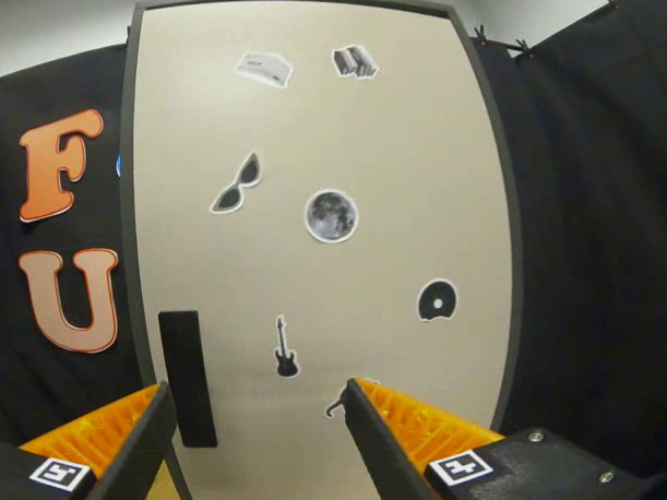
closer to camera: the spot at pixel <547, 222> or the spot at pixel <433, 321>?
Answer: The spot at pixel <433, 321>.
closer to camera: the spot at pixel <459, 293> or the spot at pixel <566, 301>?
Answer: The spot at pixel <459, 293>.
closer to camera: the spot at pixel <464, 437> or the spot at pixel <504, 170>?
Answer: The spot at pixel <464, 437>.
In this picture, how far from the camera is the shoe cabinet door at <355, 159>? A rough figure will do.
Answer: 30cm.
